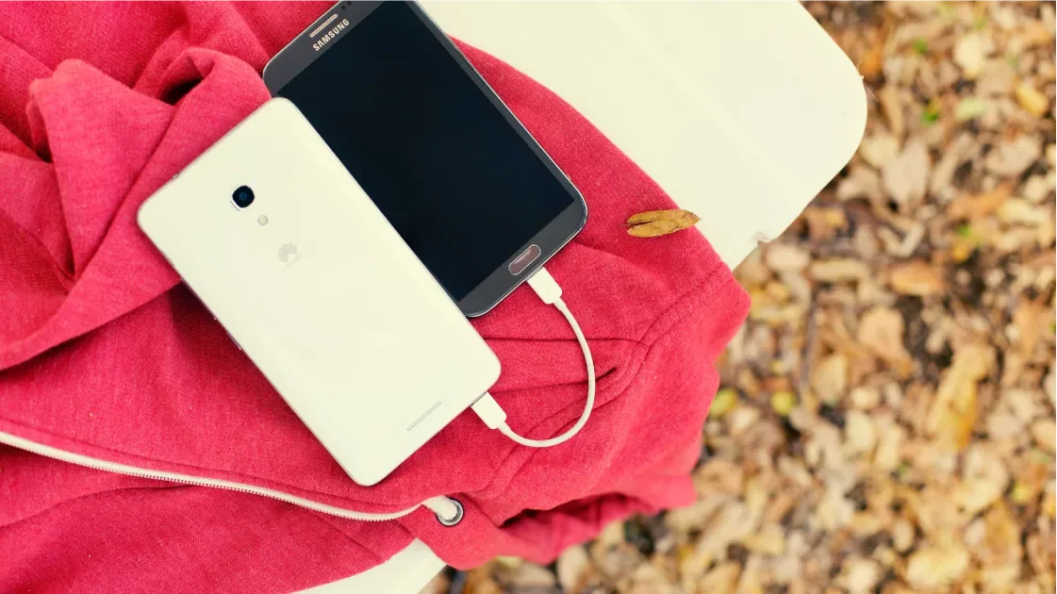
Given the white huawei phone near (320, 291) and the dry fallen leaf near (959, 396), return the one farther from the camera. the dry fallen leaf
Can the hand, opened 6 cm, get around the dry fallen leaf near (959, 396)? yes
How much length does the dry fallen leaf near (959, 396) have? approx. 8 cm
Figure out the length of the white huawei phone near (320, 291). approx. 15 cm
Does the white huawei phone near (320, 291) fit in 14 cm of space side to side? yes
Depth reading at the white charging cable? approx. 40 cm
